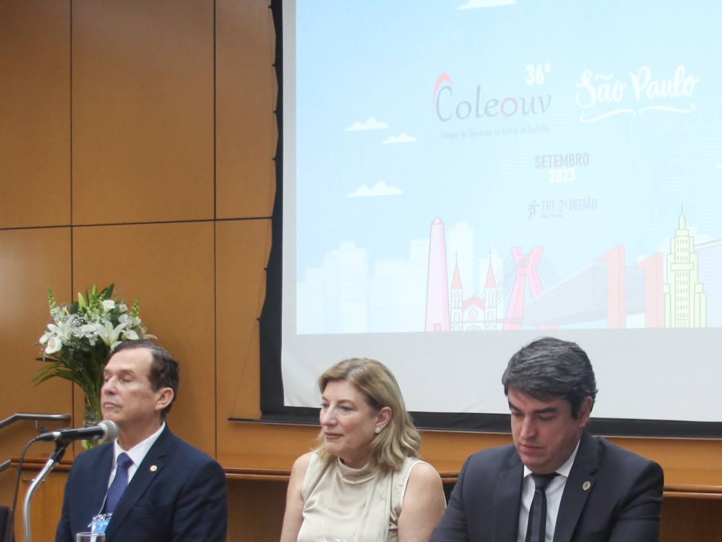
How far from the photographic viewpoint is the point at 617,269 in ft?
18.9

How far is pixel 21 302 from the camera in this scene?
25.1 feet

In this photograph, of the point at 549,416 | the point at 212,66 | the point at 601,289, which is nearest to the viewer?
the point at 549,416

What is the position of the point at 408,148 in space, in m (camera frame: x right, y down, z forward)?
(0.22, -0.53, 6.36)

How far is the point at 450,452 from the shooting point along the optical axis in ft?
20.1

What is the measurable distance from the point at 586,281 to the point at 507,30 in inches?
44.4

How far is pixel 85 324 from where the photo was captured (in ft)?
22.6

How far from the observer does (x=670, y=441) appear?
5588 mm

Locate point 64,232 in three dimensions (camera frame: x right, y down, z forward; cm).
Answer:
(-145, -18, 750)

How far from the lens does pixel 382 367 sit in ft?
12.1

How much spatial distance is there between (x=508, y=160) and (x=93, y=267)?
7.75 ft

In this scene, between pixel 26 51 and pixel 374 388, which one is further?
pixel 26 51

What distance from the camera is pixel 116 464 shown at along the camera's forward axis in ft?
13.1

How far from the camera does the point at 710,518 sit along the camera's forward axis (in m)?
5.47

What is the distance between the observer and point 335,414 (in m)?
3.65

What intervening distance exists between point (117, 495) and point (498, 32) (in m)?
2.97

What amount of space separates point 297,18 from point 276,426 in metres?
1.86

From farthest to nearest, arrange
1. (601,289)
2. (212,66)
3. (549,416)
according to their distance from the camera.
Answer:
1. (212,66)
2. (601,289)
3. (549,416)

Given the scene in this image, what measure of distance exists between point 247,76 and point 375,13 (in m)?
0.73

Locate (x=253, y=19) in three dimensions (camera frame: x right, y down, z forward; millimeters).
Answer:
(-470, -1143, 6856)

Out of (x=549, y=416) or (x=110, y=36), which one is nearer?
(x=549, y=416)

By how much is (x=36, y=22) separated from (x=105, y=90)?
60 cm

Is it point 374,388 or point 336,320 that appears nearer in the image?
point 374,388
